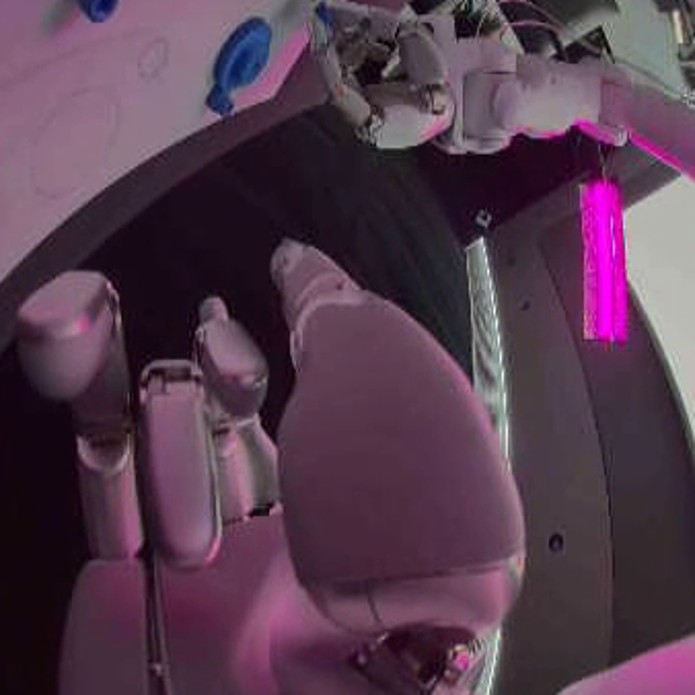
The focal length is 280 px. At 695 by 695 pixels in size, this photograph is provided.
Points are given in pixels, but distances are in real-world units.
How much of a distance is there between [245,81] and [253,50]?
0.026 metres

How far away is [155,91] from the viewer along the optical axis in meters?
0.127

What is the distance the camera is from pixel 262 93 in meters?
0.291

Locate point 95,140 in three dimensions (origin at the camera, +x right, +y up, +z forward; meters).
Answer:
(-0.151, 0.107, 0.106)

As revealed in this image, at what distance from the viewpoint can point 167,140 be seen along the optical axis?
0.604 ft

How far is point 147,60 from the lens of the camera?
10.0 cm

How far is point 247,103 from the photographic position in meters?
0.280

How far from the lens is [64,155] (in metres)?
0.088

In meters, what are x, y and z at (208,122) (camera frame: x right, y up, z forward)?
(-0.137, 0.192, 0.229)

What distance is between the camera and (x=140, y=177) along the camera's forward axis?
215 mm

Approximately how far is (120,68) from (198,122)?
0.440 ft

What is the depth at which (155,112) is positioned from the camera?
0.142 meters

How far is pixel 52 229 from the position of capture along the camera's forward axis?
0.368ft

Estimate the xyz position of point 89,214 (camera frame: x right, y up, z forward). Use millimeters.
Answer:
(-225, 99, 166)
